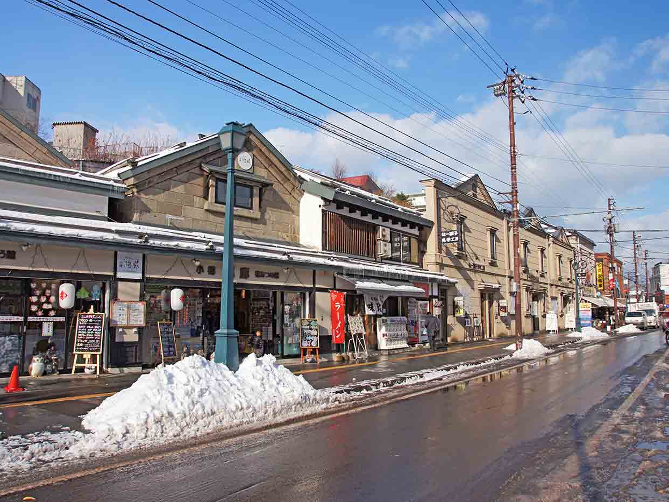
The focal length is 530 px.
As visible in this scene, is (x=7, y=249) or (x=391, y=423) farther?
(x=7, y=249)

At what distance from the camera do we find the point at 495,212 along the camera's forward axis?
37918 mm

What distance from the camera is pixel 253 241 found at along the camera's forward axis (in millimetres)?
19544

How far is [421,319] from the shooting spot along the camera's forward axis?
1048 inches

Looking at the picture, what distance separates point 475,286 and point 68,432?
28646 mm

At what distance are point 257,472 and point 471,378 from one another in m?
10.5

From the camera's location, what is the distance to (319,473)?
20.7 ft

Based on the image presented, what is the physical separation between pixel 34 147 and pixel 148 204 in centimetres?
378

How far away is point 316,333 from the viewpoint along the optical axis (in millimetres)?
19077

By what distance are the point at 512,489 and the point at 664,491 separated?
1.62 meters

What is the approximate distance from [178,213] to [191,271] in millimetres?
2736

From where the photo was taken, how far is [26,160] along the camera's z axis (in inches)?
641

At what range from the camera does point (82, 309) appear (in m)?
14.3

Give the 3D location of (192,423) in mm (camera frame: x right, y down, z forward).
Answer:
(-2209, 2673, 8271)

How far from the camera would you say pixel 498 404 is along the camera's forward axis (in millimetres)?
10972

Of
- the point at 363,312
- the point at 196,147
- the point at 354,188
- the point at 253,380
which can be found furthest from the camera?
the point at 354,188

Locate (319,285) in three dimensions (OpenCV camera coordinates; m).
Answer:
(-0.59, 1.34, 20.42)

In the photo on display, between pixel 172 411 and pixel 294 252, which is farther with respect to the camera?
pixel 294 252

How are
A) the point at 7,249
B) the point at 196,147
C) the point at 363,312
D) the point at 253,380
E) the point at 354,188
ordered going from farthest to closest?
the point at 354,188, the point at 363,312, the point at 196,147, the point at 7,249, the point at 253,380

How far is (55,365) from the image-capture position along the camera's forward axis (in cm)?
1359

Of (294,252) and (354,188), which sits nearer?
(294,252)

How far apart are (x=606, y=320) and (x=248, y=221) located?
48.1m

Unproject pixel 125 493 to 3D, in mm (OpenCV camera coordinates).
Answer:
(-2196, 2550, 5599)
